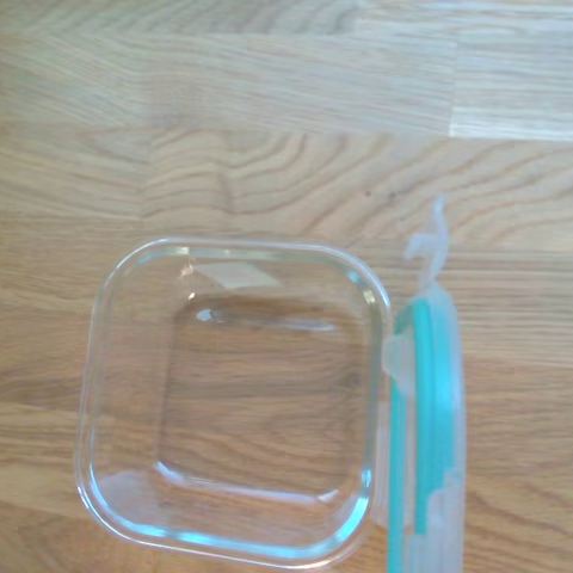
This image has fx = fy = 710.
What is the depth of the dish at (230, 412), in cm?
35.6
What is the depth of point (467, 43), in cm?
34.3
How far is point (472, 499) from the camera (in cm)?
31.4
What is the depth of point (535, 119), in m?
0.33
